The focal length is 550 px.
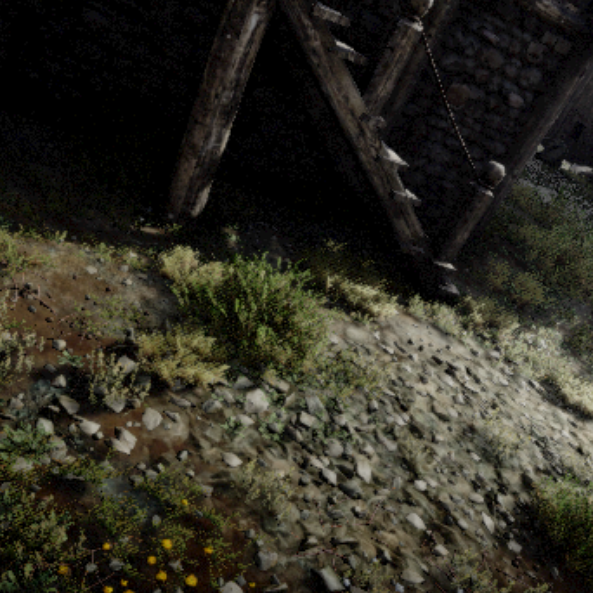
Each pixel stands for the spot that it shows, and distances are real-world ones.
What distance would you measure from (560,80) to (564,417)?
17.1 ft

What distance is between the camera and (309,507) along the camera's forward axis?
11.9ft

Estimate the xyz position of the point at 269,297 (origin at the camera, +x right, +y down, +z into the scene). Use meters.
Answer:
(-0.24, 0.04, 4.94)

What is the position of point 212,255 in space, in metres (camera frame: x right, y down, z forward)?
(-0.93, -0.40, 6.16)

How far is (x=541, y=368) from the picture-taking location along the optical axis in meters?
7.44

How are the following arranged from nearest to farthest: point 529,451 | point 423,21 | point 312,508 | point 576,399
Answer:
point 312,508
point 529,451
point 576,399
point 423,21

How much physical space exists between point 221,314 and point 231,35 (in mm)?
2693

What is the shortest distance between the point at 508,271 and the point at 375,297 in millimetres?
4190

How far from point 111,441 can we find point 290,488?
121 cm

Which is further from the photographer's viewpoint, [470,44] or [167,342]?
[470,44]

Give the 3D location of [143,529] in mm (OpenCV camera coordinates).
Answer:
(-865, 1318, 2956)

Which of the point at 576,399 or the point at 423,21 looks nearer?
the point at 576,399

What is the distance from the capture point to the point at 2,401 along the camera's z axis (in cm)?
318

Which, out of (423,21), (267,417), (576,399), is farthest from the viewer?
(423,21)

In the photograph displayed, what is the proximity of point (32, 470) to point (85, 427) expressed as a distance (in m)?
0.46

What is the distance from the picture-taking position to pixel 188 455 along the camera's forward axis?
3.58 m

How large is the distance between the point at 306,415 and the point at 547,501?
232cm

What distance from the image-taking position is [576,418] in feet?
21.8

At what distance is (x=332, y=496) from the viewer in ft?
12.4

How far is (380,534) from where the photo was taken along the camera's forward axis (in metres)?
3.69

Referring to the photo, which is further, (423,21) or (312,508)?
(423,21)

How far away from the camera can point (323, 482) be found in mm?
3848

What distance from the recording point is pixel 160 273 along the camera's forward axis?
17.4 feet
